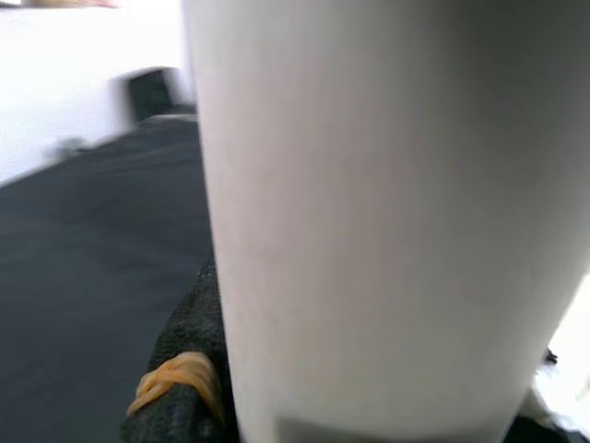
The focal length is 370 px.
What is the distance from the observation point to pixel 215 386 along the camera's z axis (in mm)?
62

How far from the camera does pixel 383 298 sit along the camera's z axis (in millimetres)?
47

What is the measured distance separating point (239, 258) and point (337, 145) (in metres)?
0.02

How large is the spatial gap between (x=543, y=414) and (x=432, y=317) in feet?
0.11

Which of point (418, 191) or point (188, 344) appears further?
point (188, 344)

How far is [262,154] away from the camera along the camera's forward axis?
4.5cm

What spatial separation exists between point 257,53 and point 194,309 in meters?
0.04

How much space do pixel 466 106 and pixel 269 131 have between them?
21 millimetres

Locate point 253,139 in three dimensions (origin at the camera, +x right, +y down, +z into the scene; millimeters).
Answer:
(-5, -9, 45)

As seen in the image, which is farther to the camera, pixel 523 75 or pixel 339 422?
pixel 339 422

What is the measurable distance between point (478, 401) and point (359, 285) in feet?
0.10

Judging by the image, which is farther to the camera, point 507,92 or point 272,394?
point 272,394

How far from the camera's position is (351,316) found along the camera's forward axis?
0.05m

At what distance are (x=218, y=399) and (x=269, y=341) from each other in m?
0.02

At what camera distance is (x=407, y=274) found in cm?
4.5

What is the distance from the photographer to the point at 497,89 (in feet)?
0.12

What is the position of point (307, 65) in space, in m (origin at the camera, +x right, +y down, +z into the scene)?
(0.001, -0.015, 0.037)

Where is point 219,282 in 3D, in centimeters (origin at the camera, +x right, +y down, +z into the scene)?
(-1.2, 1.1, 6.1)

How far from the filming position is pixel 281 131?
0.04m

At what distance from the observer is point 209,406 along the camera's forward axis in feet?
0.20

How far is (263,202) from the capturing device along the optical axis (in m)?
0.05
